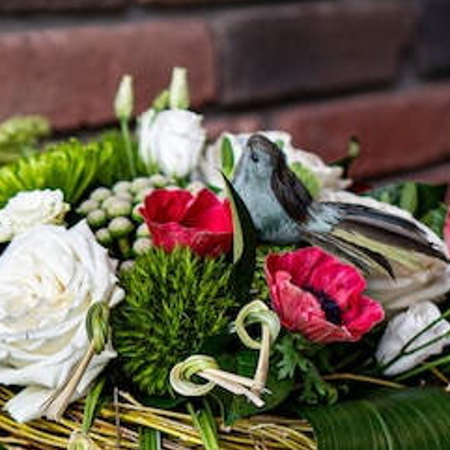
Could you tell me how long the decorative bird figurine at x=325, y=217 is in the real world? 11.7 centimetres.
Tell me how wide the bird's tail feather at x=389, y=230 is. 1.8 centimetres.
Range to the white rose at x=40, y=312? 100.6 centimetres.
